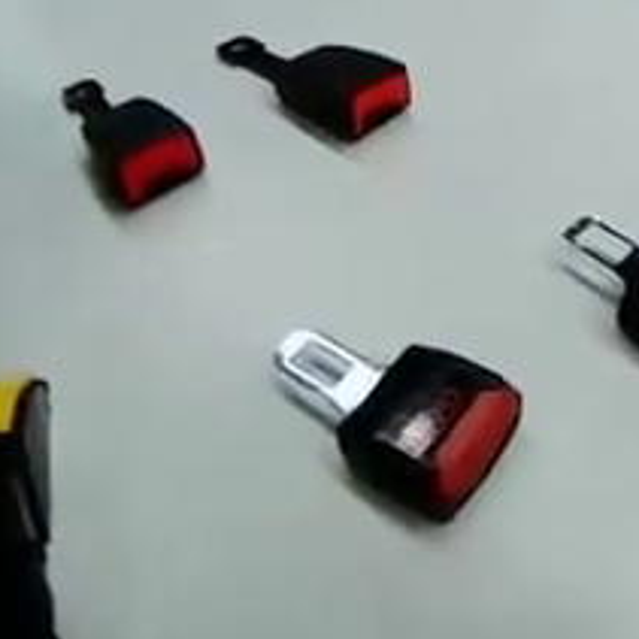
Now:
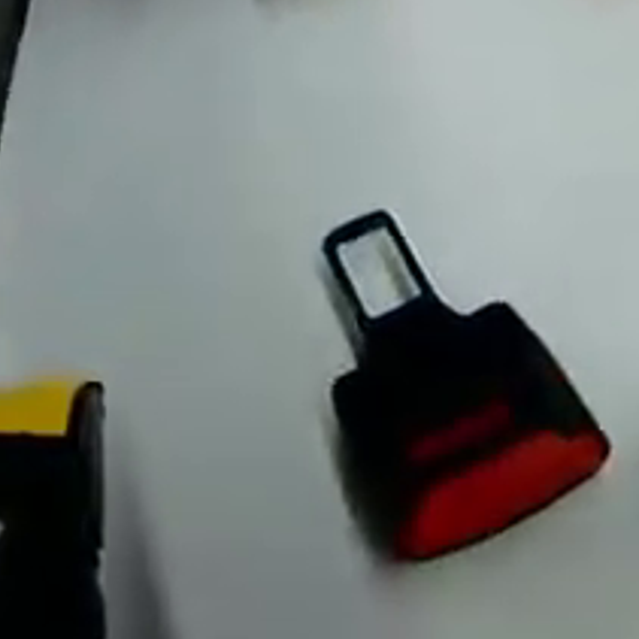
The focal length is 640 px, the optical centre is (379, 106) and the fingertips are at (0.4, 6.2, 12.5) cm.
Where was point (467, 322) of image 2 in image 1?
[398, 361]
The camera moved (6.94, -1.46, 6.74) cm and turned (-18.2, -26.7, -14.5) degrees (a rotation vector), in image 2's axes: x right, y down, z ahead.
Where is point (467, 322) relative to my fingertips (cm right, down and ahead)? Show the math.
Same point in image 1: (398, 361)
Lens distortion: large, but it has little effect on this depth
Without the rotation = (398, 361) rotated by (18.2, 26.7, 14.5) degrees = (665, 195)
Disparity in x = 665 - 467 = 198 px
Pixels from centre = 665 - 379 = 286 px
Depth = (focal length · move right - pixels from centre · move ahead) / disparity = (640 · 6.94 - 286 · 6.74) / 198 = (4441.6 - 1927.64) / 198 = 2513.96 / 198 = 12.7 cm
Right of the camera ≈ 1.8 cm
Down from the camera ≈ 4.5 cm
Offset = (right, down, depth) - fingertips = (1.8, 4.5, 12.7) - (0.4, 6.2, 12.5) = (1.4, -1.7, 0.2) cm
Between the fingers? maybe
